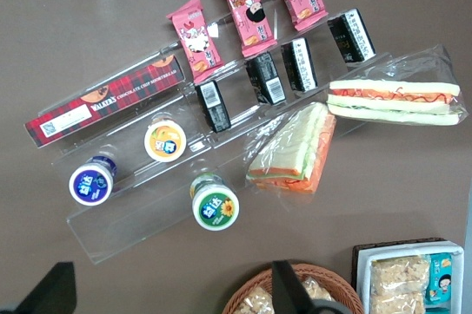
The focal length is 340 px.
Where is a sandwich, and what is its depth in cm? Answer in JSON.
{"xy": [289, 164], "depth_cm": 38.4}
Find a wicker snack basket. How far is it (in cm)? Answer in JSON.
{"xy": [339, 288], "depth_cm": 64.2}
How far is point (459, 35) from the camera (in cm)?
63.2
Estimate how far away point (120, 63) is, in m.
0.580
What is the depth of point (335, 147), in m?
0.644
